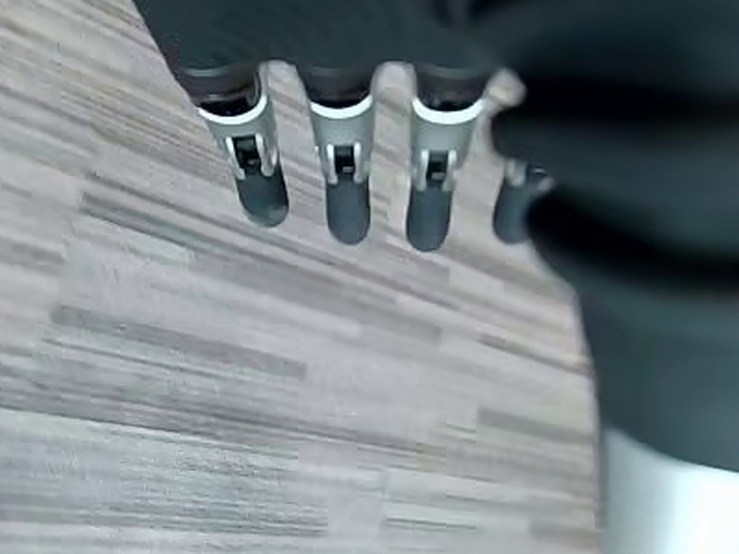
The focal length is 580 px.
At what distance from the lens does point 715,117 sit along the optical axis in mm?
45

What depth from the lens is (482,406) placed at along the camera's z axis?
831 mm

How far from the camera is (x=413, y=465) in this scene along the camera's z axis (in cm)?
76.3

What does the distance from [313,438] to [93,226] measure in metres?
0.327

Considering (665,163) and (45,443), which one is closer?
(665,163)

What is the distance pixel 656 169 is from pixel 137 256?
0.617 metres

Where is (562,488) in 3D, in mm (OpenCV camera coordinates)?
(321, 353, 909)

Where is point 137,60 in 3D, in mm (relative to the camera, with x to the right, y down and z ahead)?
(-226, -212, 622)

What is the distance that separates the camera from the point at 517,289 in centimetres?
88.2

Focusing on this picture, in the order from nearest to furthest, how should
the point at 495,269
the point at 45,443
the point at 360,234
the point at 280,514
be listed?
the point at 360,234 → the point at 45,443 → the point at 280,514 → the point at 495,269

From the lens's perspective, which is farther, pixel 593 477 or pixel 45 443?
pixel 593 477

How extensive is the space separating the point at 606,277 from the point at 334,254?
67.1 centimetres

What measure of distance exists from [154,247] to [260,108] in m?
0.520

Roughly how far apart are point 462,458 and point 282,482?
0.271m

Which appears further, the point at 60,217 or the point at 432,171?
the point at 60,217

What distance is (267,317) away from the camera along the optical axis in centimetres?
67.7

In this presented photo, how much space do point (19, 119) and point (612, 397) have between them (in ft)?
2.051

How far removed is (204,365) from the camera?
2.088 ft

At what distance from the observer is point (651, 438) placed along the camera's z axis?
0.212 ft

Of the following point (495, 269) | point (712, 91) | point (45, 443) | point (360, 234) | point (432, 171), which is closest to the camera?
point (712, 91)

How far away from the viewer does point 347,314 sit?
0.729m

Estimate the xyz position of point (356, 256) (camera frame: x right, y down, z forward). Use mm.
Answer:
(-15, -24, 742)

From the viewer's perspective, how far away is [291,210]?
0.700 meters
